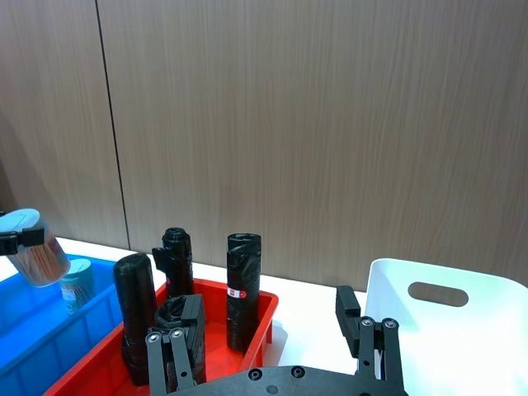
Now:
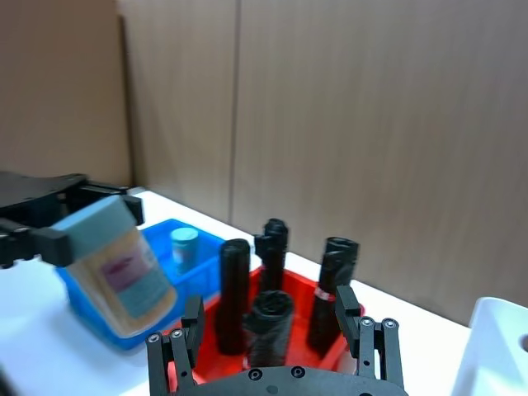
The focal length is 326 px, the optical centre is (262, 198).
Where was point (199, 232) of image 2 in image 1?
[91, 260]
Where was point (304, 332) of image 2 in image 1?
[223, 335]
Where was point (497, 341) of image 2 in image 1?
[391, 296]
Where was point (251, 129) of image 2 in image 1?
[134, 143]
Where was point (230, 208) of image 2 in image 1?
[127, 232]
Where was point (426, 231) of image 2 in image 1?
[319, 214]
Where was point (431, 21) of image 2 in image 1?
[287, 23]
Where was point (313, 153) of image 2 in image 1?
[203, 158]
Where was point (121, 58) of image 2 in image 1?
out of view
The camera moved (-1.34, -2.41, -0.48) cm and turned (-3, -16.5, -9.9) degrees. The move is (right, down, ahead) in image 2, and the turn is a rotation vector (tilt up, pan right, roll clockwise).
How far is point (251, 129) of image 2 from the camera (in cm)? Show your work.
Same point in image 1: (134, 143)
Lens distortion: small
Corrected for the turn = (134, 143) rotated by (3, 16.5, 9.9) degrees = (245, 117)
Disparity in y = 117 − 129 = -12 px
Pixels from centre = 117 − 198 = -81 px
Depth = (focal length × move down − pixels from centre × move ahead) ÷ disparity = (326 × (-2.41) − (-81) × (-0.48)) ÷ (-12) = (-785.66 − 38.88) ÷ (-12) = -824.54 ÷ (-12) = 68.7 cm
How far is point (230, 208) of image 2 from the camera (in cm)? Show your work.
Same point in image 1: (127, 232)
Lens distortion: small
Corrected for the turn = (127, 232) rotated by (3, 16.5, 9.9) degrees = (226, 199)
Disparity in y = 199 − 208 = -9 px, too small to triangulate
Estimated depth ≈ 79.6 cm
